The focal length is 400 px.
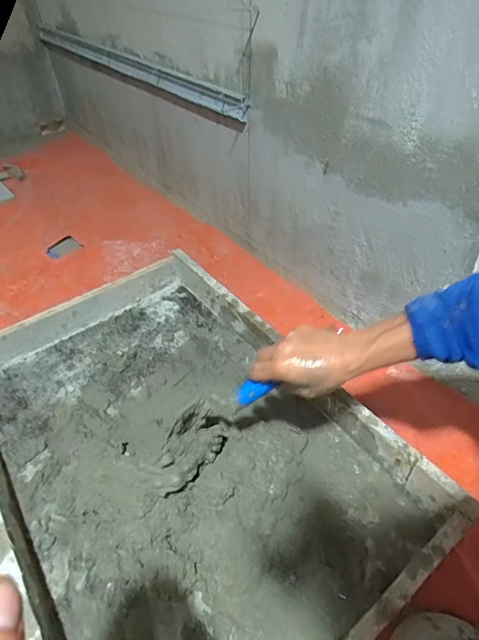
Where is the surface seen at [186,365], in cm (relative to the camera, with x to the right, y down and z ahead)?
(-10.6, 9.1, 79.8)

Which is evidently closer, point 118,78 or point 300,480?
point 300,480

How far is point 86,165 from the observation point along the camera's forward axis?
152.9 centimetres

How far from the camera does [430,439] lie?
688 mm

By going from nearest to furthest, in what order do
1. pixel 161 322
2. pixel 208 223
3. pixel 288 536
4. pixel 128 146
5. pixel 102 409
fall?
pixel 288 536 < pixel 102 409 < pixel 161 322 < pixel 208 223 < pixel 128 146

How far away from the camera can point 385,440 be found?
1.932 ft

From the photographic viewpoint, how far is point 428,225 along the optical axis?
0.636m

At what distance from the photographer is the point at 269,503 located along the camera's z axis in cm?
58.6

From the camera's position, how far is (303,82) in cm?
72.0

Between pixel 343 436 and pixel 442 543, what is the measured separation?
0.203 m

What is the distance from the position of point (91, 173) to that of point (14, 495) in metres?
1.198

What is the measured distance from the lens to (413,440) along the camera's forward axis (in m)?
0.685

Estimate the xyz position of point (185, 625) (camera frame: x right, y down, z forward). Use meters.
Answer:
(-0.068, 0.384, 0.504)

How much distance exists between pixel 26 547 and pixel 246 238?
81.9 cm

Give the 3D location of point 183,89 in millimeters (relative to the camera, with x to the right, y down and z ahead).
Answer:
(-142, -588, 1023)

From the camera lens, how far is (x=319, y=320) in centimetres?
91.4

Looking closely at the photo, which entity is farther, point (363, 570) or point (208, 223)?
point (208, 223)

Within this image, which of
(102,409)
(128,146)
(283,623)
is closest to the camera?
(283,623)

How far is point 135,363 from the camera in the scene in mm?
801

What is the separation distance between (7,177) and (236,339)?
118.3 centimetres

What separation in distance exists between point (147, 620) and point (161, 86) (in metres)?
1.182

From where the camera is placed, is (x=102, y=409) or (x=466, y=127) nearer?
(x=466, y=127)

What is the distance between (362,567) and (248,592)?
154 mm
